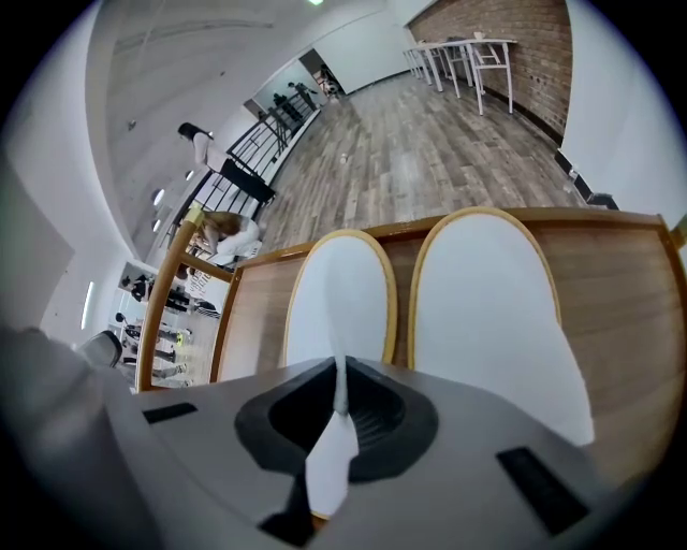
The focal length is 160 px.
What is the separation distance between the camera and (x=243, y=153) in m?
2.248

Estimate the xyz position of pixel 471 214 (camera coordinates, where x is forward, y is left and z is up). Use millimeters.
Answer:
(102, -101, 51)

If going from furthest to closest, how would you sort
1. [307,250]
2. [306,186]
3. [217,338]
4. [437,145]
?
[306,186]
[437,145]
[217,338]
[307,250]

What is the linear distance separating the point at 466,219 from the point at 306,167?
103.48 inches

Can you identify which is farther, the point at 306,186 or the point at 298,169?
the point at 298,169

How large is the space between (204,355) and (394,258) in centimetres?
289.2

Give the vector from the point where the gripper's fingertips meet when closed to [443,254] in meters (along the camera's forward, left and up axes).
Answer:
(0.000, -0.081, 0.072)

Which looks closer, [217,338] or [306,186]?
[217,338]

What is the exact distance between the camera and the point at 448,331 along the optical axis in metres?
0.097

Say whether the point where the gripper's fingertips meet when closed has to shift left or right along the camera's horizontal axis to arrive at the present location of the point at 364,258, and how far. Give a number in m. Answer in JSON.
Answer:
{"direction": "right", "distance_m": 0.024}

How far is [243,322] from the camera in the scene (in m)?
0.229

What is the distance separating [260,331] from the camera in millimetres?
199

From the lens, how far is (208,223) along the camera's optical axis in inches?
50.83

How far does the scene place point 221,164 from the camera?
1519 millimetres

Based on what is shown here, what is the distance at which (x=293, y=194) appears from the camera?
6.185 ft

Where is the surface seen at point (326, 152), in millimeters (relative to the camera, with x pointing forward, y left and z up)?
(1947, 220, 1818)

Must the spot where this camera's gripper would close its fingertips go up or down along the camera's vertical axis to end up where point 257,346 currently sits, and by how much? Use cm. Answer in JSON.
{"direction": "down", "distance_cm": 3.4}

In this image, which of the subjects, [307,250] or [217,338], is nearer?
[307,250]

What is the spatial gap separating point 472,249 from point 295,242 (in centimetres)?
147.0

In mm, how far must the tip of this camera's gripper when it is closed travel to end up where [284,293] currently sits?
116

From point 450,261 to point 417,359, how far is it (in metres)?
0.073

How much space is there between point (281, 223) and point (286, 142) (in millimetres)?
2930

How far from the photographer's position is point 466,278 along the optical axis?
0.322ft

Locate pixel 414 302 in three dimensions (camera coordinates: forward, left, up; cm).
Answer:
(10.9, -5.1, -1.6)

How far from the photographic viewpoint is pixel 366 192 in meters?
1.186

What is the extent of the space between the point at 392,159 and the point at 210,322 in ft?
9.861

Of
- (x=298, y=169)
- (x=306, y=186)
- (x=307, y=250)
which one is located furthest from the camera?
(x=298, y=169)
